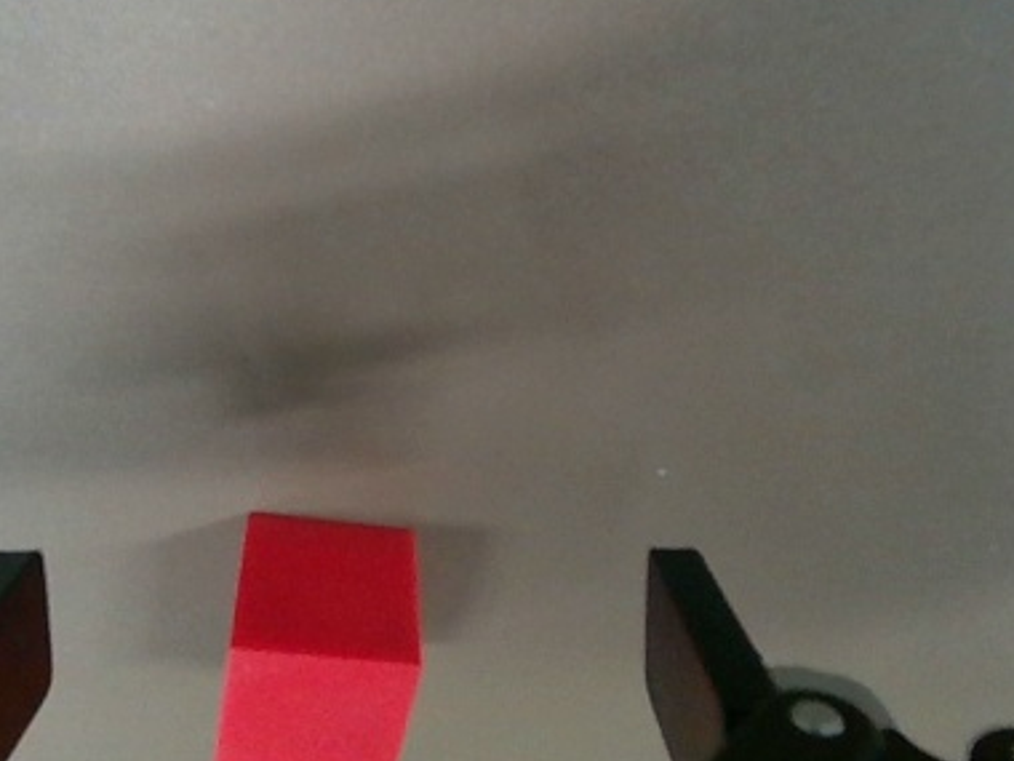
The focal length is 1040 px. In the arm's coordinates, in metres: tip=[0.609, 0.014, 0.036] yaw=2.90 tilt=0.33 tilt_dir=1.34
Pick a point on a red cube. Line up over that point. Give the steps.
Red cube: at (326, 650)
Going straight down, the gripper lands at: (358, 463)
Offset right in the image ≈ -0.005 m
Offset up in the image ≈ -0.021 m
Image right, in the arm's axes = (cos(yaw), sin(yaw)) = (cos(2.90), sin(2.90)) = (-0.971, 0.239)
Image up, in the arm's axes = (-sin(yaw), cos(yaw)) = (-0.239, -0.971)
Move = offset right * image right + offset up * image up = -0.005 * (-0.971, 0.239) + (-0.021) * (-0.239, -0.971) = (0.010, 0.019) m
Target = tip + move = (0.609, 0.014) + (0.010, 0.019) = (0.619, 0.033) m
Distance to move = sqrt(0.010^2 + 0.019^2) = 0.021 m
Lined up already (within 0.02 m)? 0.021 >= 0.02, so no
